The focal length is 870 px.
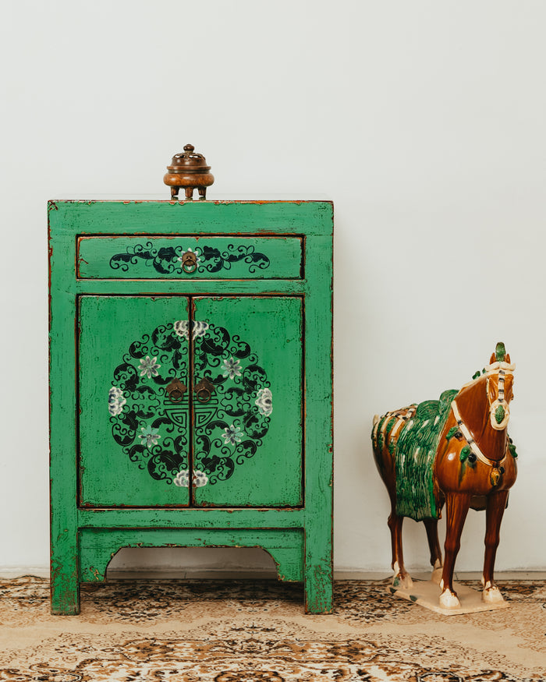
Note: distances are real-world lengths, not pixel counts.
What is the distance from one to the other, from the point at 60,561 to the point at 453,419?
132 cm

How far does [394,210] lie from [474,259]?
1.17 ft

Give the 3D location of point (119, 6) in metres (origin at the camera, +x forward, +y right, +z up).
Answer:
(3.24, -0.57, 1.25)

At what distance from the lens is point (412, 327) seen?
329 centimetres

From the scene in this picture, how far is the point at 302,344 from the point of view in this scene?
2732 mm

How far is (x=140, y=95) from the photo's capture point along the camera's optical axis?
3246 mm

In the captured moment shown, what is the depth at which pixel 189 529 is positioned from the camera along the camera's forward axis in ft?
9.00

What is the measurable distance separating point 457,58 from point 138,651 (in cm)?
234

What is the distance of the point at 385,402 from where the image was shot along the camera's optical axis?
3.30 meters

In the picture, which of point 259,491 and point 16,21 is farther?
point 16,21

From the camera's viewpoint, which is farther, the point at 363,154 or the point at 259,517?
the point at 363,154

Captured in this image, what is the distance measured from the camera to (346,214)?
129 inches

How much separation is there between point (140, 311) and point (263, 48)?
1184 millimetres

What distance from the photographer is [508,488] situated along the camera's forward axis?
280 centimetres

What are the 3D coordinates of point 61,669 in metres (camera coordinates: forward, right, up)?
(2.33, -0.57, -0.88)

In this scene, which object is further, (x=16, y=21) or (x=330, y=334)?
(x=16, y=21)

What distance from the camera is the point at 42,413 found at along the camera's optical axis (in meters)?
3.28

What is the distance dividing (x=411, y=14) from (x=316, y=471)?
1.74 meters

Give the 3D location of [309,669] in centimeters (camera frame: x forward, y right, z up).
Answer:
(233, 10, -88)

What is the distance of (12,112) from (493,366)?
1982 mm

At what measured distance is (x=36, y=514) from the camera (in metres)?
3.30
